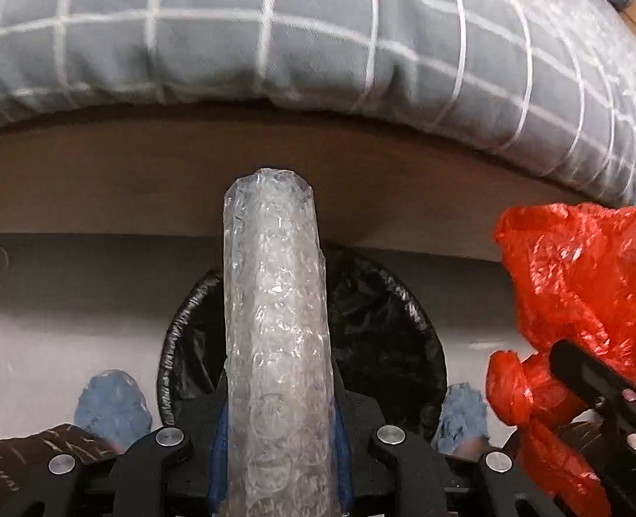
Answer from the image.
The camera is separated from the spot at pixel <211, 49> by 12.8cm.
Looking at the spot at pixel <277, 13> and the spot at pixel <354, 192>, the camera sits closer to the spot at pixel <277, 13>.
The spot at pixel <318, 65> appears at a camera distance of 14.0cm.
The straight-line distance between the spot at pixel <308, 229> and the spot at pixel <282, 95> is 7.0cm.
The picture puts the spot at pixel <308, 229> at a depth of 12.4cm.
